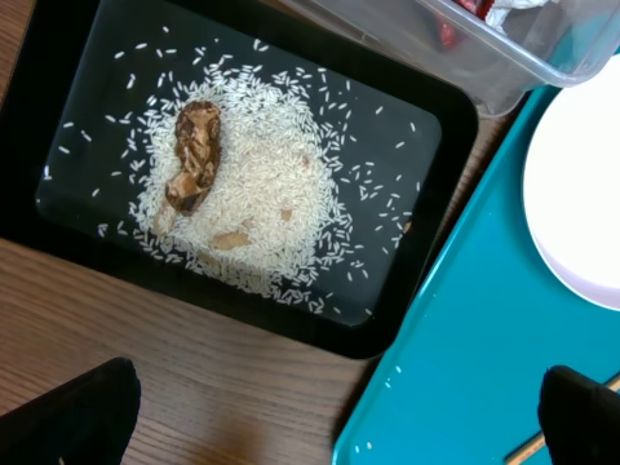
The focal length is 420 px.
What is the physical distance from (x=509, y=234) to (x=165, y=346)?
26.5 cm

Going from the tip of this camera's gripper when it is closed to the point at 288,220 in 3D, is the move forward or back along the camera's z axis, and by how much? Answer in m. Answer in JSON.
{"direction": "forward", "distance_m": 0.202}

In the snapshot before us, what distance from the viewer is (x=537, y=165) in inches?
11.28

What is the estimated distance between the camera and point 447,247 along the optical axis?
0.29 meters

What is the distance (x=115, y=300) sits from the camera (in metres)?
0.31

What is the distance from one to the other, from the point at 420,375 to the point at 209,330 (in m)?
0.16

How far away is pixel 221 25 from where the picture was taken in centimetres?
28.5

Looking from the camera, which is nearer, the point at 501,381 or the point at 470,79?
the point at 470,79

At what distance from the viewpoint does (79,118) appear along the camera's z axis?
29.1 centimetres

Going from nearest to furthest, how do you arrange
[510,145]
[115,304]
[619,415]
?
1. [619,415]
2. [510,145]
3. [115,304]

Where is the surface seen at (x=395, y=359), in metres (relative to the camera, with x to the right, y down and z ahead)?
(0.064, 0.095, 0.309)

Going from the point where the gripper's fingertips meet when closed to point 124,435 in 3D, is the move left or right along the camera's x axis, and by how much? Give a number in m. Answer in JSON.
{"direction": "left", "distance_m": 0.046}

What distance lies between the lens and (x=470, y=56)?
0.28 meters

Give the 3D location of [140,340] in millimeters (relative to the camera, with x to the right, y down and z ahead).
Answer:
(-121, 78, 310)

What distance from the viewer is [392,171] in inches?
11.69

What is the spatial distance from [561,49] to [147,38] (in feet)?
0.90

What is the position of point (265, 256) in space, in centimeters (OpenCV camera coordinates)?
(-3.1, 1.7, 30.0)

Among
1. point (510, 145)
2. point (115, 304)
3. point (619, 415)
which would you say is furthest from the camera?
point (115, 304)

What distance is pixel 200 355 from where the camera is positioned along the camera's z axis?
31.2 centimetres

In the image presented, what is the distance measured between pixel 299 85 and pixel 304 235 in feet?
0.34

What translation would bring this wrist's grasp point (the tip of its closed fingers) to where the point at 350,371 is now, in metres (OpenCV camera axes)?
(0.025, 0.071, 0.219)

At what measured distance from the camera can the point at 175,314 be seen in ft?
1.01

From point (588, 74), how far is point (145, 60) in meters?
0.26

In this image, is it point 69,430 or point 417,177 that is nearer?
point 69,430

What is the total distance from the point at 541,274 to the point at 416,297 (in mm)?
100

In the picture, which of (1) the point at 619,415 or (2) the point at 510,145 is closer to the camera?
(1) the point at 619,415

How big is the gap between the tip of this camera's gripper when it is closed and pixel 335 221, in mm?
209
